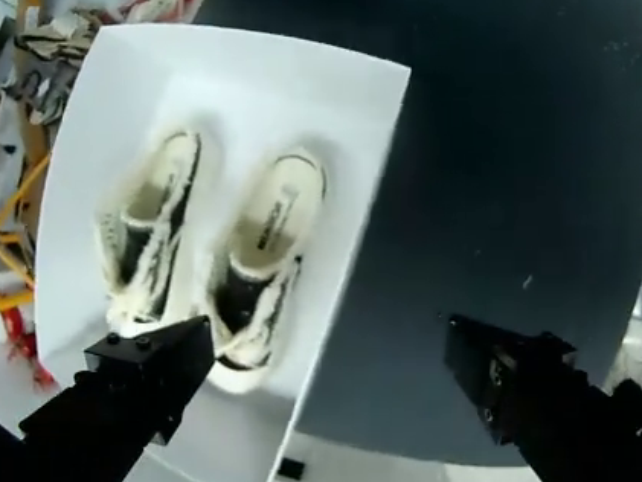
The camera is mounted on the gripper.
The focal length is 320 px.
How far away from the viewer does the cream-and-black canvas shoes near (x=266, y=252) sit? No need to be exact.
about 32 centimeters
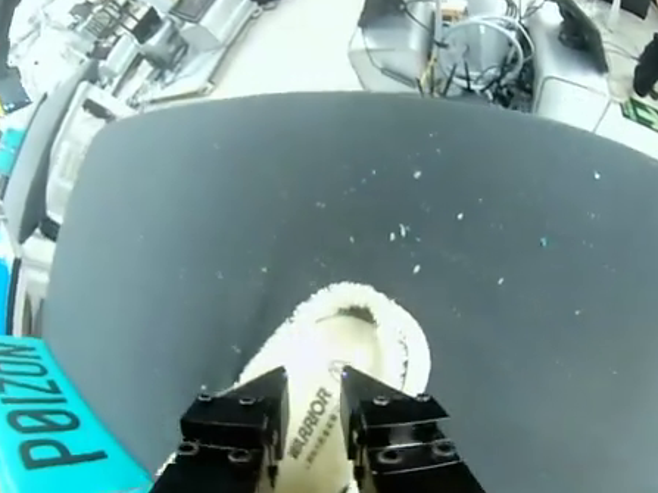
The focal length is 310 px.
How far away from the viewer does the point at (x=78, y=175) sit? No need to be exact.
about 41 centimeters
